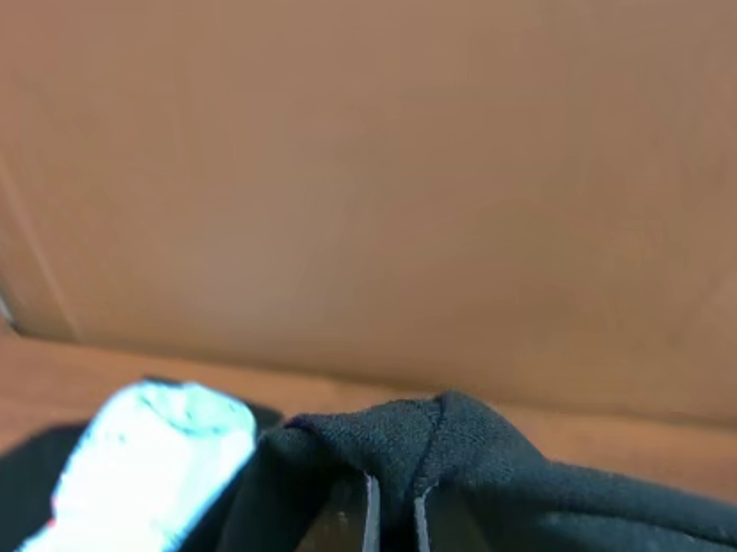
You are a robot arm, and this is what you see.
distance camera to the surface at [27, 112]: 60 centimeters
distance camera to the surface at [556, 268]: 63 centimeters
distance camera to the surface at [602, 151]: 52 centimeters
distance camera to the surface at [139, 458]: 70 centimeters
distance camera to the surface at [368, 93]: 51 centimeters
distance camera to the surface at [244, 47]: 51 centimeters
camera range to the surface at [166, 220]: 67 centimeters
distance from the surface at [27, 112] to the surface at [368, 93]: 35 centimeters
